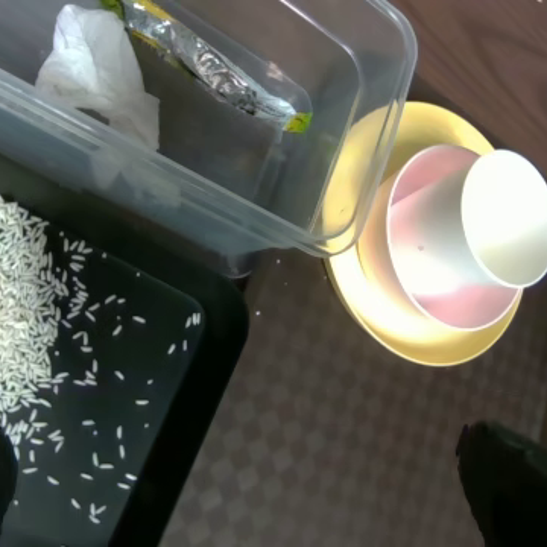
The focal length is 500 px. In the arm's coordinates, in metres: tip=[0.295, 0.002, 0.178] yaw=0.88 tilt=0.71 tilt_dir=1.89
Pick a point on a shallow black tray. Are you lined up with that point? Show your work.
Shallow black tray: at (177, 289)
Going straight down, the gripper lands at: (87, 378)
Gap right in the image ≈ 0.048 m
Gap up in the image ≈ 0.050 m
Image right, in the arm's axes = (cos(yaw), sin(yaw)) = (cos(0.88), sin(0.88)) = (0.637, 0.771)
Image up, in the arm's axes = (-sin(yaw), cos(yaw)) = (-0.771, 0.637)
Move = gap right × image right + gap up × image up = 0.048 × (0.637, 0.771) + 0.050 × (-0.771, 0.637) = (-0.008, 0.069) m
Target = tip + move = (0.295, 0.002) + (-0.008, 0.069) = (0.287, 0.071) m
Length of the move = √((-0.008)² + 0.069²) = 0.069 m
Lined up (within 0.02 m)? 0.069 ≥ 0.02, so no
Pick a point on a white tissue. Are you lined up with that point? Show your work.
White tissue: at (88, 76)
Going straight down, the gripper lands at: (87, 378)
Gap right in the image ≈ -0.011 m
Gap up in the image ≈ 0.154 m
Image right, in the arm's axes = (cos(yaw), sin(yaw)) = (cos(0.88), sin(0.88)) = (0.637, 0.771)
Image up, in the arm's axes = (-sin(yaw), cos(yaw)) = (-0.771, 0.637)
Move = gap right × image right + gap up × image up = -0.011 × (0.637, 0.771) + 0.154 × (-0.771, 0.637) = (-0.126, 0.090) m
Target = tip + move = (0.295, 0.002) + (-0.126, 0.090) = (0.169, 0.092) m
Length of the move = √((-0.126)² + 0.090²) = 0.155 m
Lined up (within 0.02 m)? 0.155 ≥ 0.02, so no
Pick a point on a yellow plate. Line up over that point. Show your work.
Yellow plate: at (430, 344)
Going straight down, the gripper lands at: (87, 378)
Gap right in the image ≈ 0.228 m
Gap up in the image ≈ 0.020 m
Image right, in the arm's axes = (cos(yaw), sin(yaw)) = (cos(0.88), sin(0.88)) = (0.637, 0.771)
Image up, in the arm's axes = (-sin(yaw), cos(yaw)) = (-0.771, 0.637)
Move = gap right × image right + gap up × image up = 0.228 × (0.637, 0.771) + 0.020 × (-0.771, 0.637) = (0.130, 0.189) m
Target = tip + move = (0.295, 0.002) + (0.130, 0.189) = (0.425, 0.191) m
Length of the move = √(0.130² + 0.189²) = 0.229 m
Lined up to begin with (within 0.02 m)? 0.229 ≥ 0.02, so no
